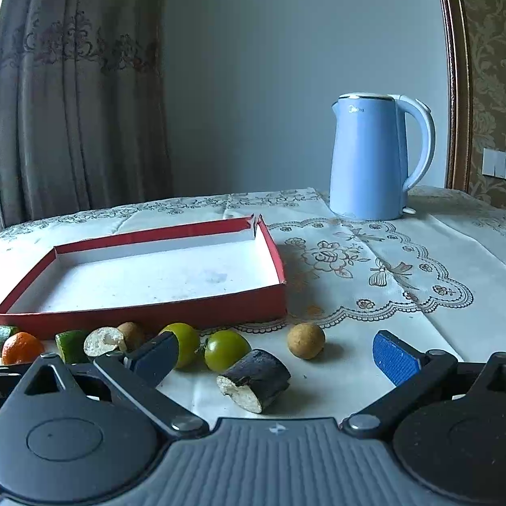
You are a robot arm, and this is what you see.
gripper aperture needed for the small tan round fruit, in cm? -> 2.9 cm.
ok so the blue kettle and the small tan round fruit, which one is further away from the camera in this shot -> The blue kettle.
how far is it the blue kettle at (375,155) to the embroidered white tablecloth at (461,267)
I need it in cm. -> 24.4 cm.
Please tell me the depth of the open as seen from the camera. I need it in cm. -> 34.8 cm.
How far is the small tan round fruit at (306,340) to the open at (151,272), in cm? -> 22.3 cm.
